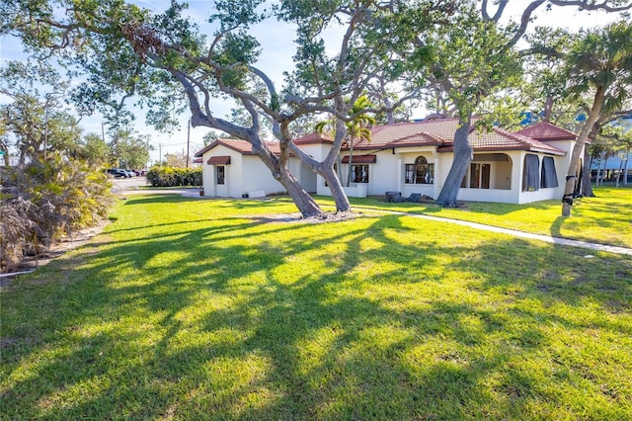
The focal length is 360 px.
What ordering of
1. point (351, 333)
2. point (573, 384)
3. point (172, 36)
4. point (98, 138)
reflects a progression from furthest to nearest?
point (98, 138) → point (172, 36) → point (351, 333) → point (573, 384)

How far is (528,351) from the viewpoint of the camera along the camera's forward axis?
3902 millimetres

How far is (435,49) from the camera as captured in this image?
930 cm

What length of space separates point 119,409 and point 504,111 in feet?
48.2

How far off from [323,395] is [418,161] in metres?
21.3

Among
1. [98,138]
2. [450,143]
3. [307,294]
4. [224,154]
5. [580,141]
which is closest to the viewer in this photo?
[307,294]

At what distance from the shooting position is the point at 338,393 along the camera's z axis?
10.5 feet

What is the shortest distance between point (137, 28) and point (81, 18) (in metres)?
1.59

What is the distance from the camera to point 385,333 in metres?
4.28

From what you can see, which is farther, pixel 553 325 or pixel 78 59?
pixel 78 59

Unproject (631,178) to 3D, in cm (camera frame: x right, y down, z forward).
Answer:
(4431, -451, 5100)

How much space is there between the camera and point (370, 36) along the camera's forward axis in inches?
370

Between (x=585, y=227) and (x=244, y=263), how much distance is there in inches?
436

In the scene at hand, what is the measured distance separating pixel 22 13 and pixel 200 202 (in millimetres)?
12810

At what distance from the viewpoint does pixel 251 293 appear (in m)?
5.66

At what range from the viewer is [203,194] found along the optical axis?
87.4ft

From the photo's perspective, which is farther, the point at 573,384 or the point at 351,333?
the point at 351,333

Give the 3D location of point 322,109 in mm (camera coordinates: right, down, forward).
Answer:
(184, -2909, 10438)

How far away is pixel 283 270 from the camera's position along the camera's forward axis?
22.5 ft

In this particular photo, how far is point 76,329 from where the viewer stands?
14.5 ft

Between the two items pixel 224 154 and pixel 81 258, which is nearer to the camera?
pixel 81 258

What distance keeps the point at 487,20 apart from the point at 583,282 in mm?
13461

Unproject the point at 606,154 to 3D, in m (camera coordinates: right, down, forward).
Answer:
(28.48, -5.46, 35.56)
